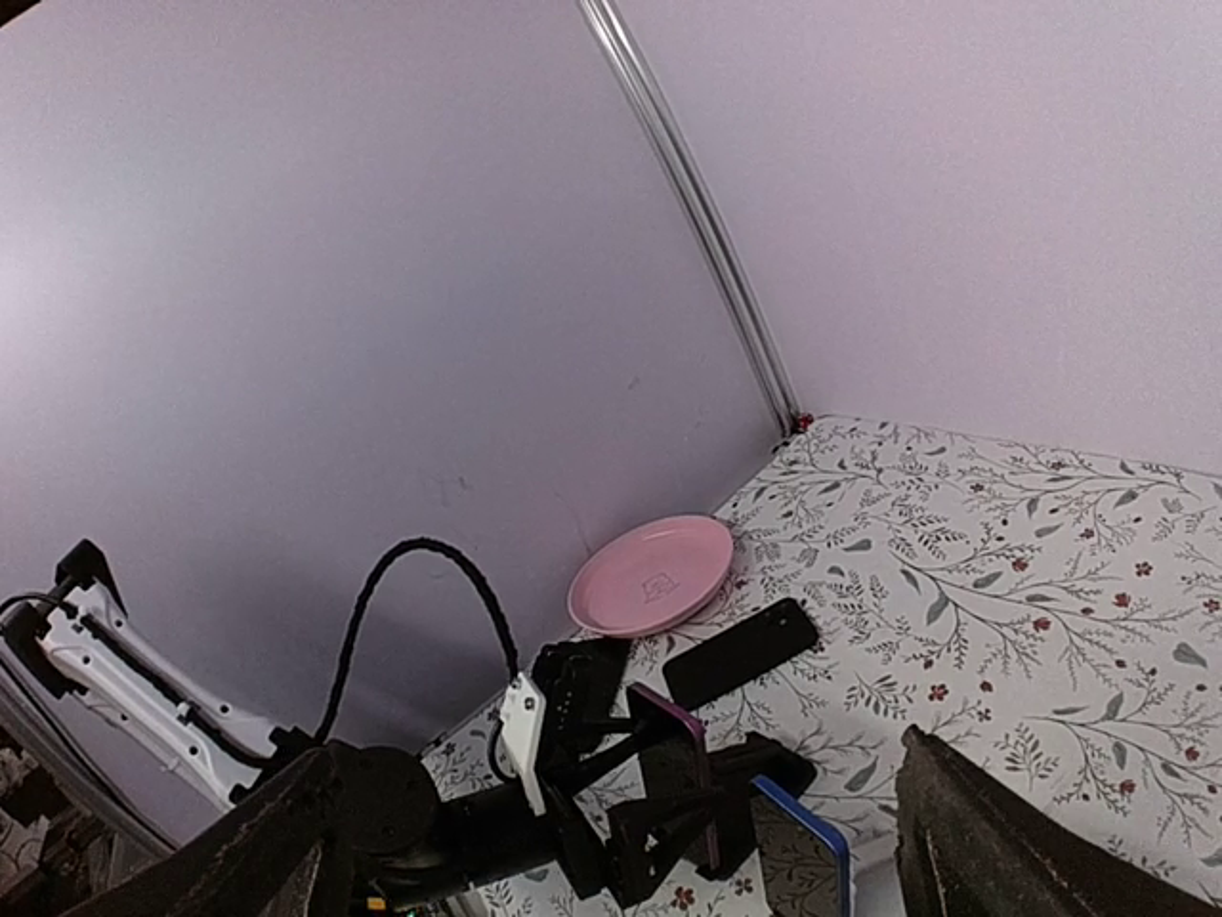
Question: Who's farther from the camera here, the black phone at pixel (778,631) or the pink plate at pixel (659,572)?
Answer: The pink plate.

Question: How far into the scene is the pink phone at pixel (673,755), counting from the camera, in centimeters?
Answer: Approximately 38.1 cm.

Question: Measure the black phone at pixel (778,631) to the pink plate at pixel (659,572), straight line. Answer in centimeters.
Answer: Approximately 19.7 cm.

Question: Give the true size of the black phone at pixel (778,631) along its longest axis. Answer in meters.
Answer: Approximately 0.146 m.

